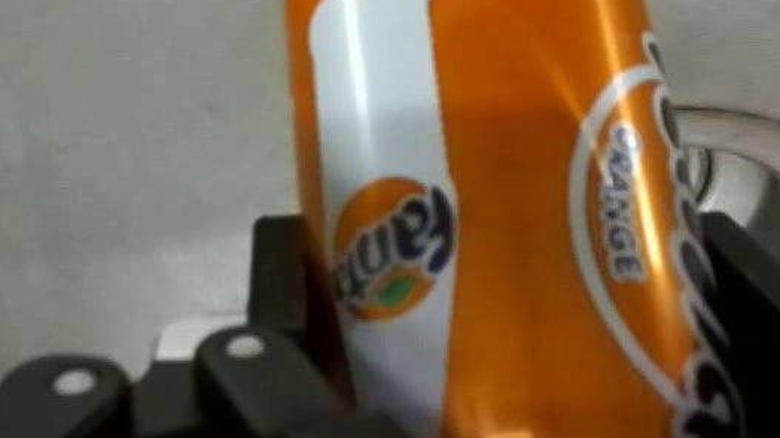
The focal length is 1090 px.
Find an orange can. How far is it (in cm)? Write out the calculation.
Pixel: (523, 81)
Opposite edges: (314, 250), (678, 174)
Apparent size = √((678 - 314)² + (250 - 174)²) = 372 px
Physical size ≈ 5.0 cm
Depth = focal length · physical size / apparent size = 1090 · 5.0 / 372 = 14.7 cm
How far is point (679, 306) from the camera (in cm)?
13.5
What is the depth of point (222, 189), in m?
0.223
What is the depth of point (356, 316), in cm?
14.3
